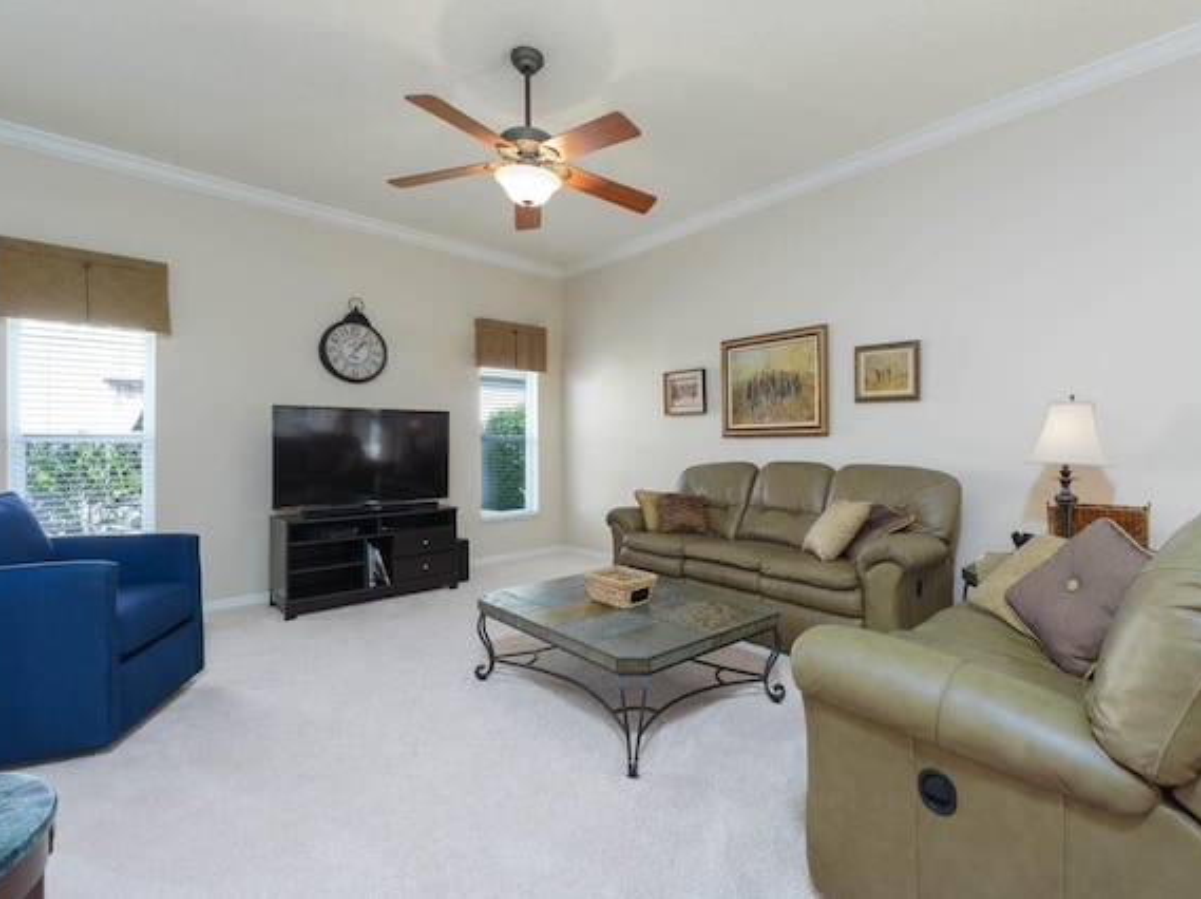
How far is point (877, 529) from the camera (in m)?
3.297
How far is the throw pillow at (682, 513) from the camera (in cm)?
426.6
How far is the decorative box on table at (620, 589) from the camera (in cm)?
281.0
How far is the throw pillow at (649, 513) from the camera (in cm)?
432.8
